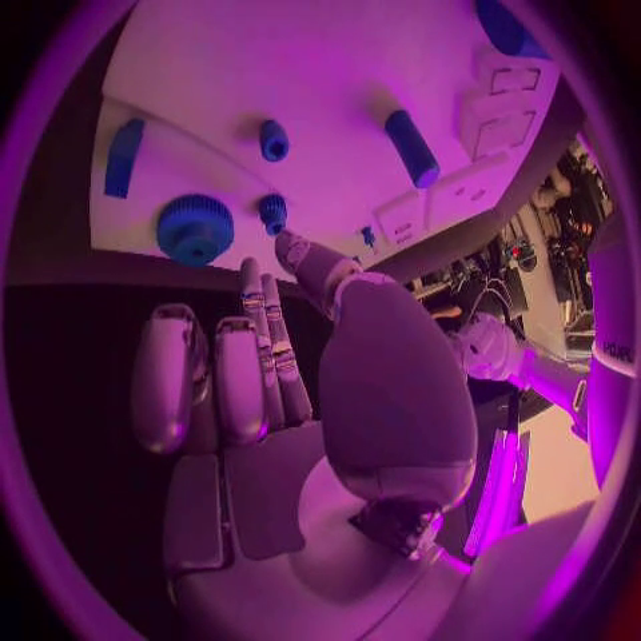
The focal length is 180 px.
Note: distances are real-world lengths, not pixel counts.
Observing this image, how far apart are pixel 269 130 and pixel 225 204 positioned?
6.6 centimetres

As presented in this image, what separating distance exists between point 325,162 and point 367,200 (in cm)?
7.2

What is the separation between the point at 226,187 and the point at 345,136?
8.0cm

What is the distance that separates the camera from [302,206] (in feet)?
0.47

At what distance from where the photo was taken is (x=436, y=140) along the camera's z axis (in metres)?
0.10

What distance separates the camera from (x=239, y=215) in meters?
0.13

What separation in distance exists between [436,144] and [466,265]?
55.36 inches

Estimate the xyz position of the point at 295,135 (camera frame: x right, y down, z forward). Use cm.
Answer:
(-1.0, -8.0, 7.8)

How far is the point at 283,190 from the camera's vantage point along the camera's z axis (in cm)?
11.8

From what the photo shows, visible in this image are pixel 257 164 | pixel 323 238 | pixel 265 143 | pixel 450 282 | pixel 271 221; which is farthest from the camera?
pixel 450 282

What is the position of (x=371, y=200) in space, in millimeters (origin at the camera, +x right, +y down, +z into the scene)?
(56, -95, 159)

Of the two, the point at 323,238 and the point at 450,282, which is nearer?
the point at 323,238

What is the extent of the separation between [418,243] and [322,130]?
30.0 cm

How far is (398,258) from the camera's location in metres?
0.35

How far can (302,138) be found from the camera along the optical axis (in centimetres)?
8.1

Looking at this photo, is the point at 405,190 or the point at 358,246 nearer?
the point at 405,190

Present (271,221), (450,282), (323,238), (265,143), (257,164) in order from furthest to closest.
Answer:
1. (450,282)
2. (323,238)
3. (271,221)
4. (257,164)
5. (265,143)

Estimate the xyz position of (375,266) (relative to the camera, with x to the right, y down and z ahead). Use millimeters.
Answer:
(124, -87, 347)

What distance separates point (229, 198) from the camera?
109 millimetres

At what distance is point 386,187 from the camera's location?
0.462ft

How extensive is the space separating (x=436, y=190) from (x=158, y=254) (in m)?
0.28

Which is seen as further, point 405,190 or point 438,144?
point 405,190

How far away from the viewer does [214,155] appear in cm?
7.6
